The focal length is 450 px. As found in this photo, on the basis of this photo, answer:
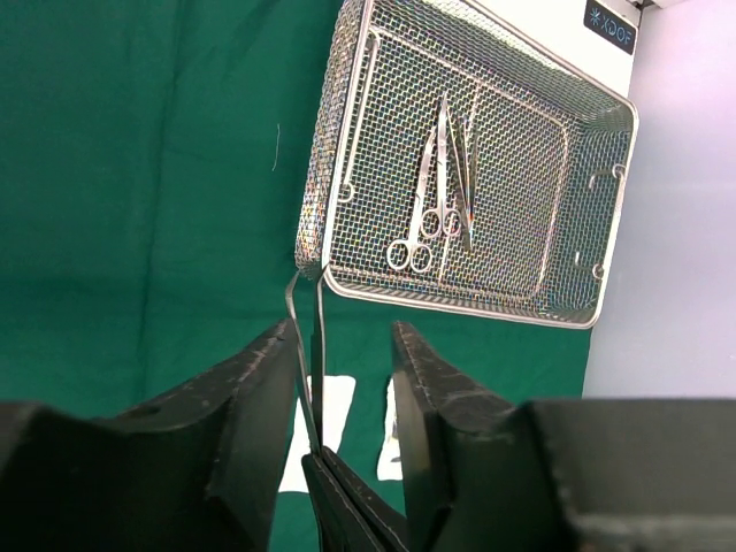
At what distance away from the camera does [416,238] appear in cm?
43.3

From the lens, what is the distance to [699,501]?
3.0 centimetres

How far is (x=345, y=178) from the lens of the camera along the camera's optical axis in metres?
0.32

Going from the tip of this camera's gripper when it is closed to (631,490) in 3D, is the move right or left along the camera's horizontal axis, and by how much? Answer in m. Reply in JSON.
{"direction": "right", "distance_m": 0.024}

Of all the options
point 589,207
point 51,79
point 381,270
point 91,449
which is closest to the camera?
point 91,449

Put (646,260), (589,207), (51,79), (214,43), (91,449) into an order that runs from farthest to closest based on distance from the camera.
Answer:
(646,260) > (589,207) > (214,43) > (51,79) > (91,449)

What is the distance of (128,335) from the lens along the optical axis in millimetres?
321

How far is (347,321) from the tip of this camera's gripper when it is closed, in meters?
0.26

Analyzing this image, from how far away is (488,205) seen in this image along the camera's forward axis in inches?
18.77

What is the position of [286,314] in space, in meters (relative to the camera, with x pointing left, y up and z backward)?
(0.061, -0.029, -0.381)

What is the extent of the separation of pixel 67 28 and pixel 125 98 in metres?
0.05

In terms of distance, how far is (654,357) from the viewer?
0.58 m

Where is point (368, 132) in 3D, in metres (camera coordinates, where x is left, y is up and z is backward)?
(-0.008, 0.128, -0.392)

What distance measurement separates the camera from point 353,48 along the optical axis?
1.040 feet

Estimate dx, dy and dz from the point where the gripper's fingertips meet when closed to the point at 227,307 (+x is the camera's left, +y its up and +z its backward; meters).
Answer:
(0.098, -0.005, -0.205)

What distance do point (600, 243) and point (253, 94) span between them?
397 millimetres

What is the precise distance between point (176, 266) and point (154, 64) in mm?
139

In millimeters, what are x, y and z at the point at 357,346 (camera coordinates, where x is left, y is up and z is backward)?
(2, -62, -421)

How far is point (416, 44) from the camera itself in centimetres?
40.5

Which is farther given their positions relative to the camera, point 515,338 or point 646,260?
point 646,260

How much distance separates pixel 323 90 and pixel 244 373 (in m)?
0.32

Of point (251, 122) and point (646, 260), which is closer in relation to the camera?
point (251, 122)

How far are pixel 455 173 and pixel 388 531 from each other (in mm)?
356

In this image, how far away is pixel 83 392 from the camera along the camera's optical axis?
31.1 cm

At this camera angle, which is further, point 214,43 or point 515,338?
point 515,338

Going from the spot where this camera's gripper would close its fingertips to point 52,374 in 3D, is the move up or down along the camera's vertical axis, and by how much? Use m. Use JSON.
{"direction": "down", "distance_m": 0.046}

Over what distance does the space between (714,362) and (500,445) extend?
25.28 inches
